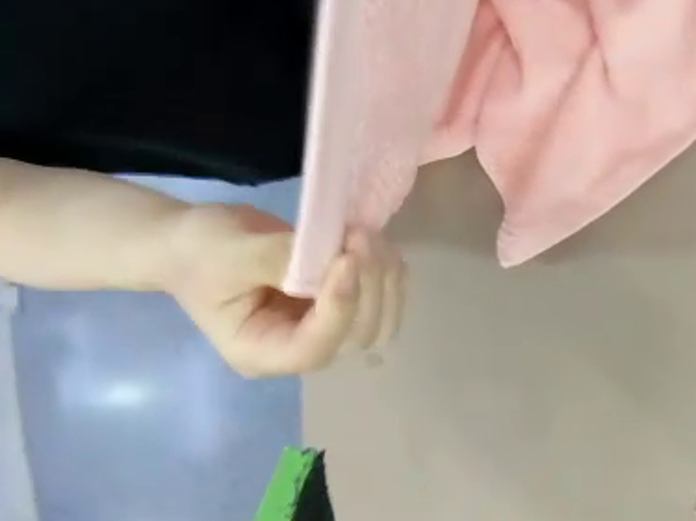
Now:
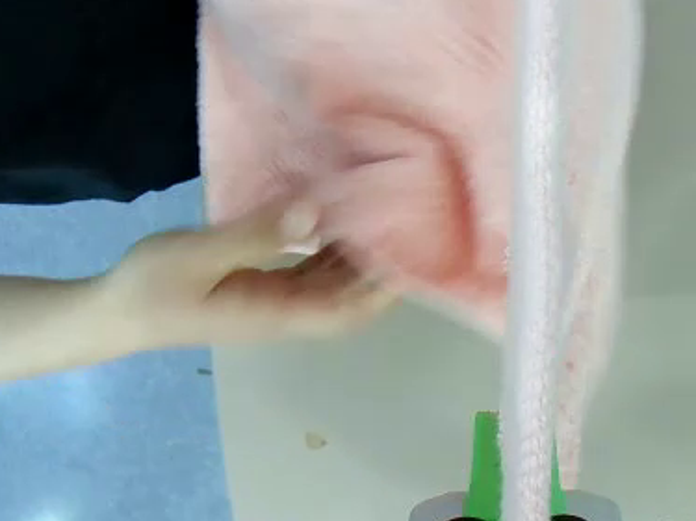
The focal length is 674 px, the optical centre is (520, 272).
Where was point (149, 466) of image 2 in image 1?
[256, 470]
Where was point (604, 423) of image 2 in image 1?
[598, 343]
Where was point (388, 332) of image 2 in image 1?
[434, 266]
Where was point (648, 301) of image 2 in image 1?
[632, 236]
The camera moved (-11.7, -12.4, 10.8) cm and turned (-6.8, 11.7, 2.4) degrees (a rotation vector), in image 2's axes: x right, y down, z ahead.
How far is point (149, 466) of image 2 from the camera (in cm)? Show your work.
Match in image 1: (256, 470)
Lens distortion: too large to triangulate
Depth ~ 173.9 cm
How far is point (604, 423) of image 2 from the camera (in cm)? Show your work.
Match in image 1: (598, 343)
Lens distortion: small
Corrected for the turn = (598, 343) rotated by (6.8, -11.7, -2.4) degrees = (461, 262)
Disparity in y = 262 - 423 = -161 px
Pixels from centre = 262 - 272 = -10 px
Depth = (focal length * move down - pixels from centre * move ahead) / disparity = (674 * (-12.4) - (-10) * 10.8) / (-161) = (-8357.6 - (-108)) / (-161) = -8249.6 / (-161) = 51.2 cm
